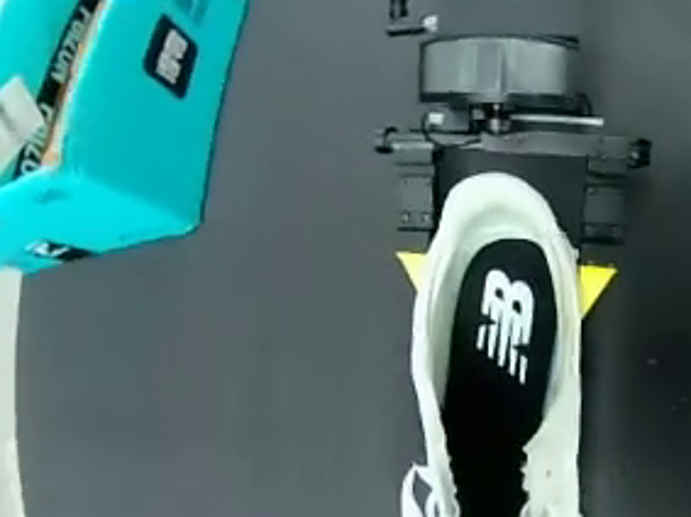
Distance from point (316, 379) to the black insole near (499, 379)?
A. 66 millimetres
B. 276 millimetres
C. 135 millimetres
C
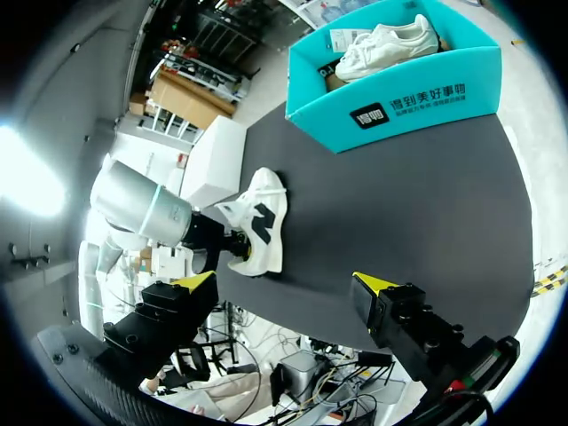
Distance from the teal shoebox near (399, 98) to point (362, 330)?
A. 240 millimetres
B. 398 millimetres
B
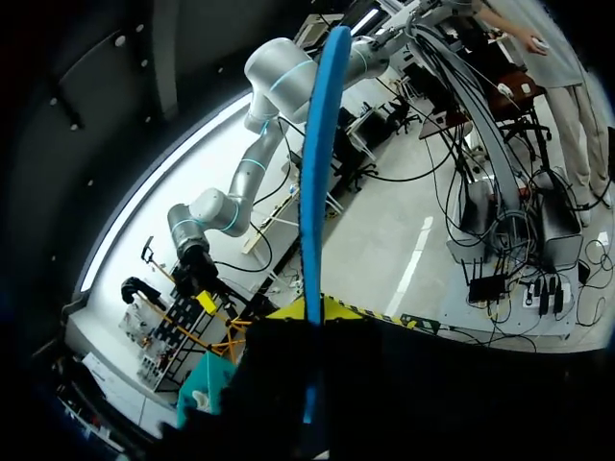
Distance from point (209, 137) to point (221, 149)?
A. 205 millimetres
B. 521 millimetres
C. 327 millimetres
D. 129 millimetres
C
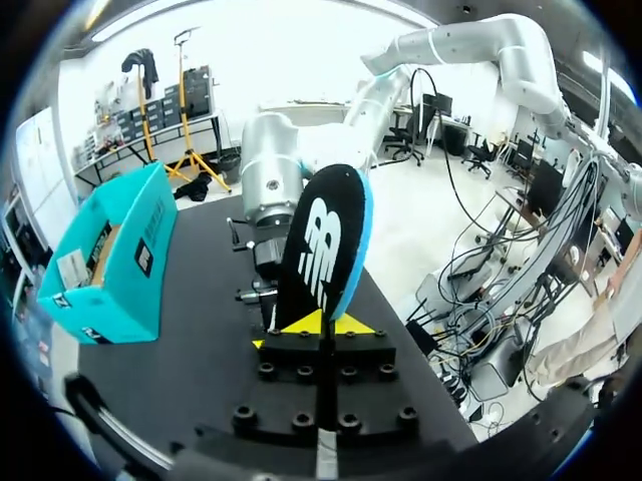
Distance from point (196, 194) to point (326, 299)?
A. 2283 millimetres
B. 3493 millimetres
A
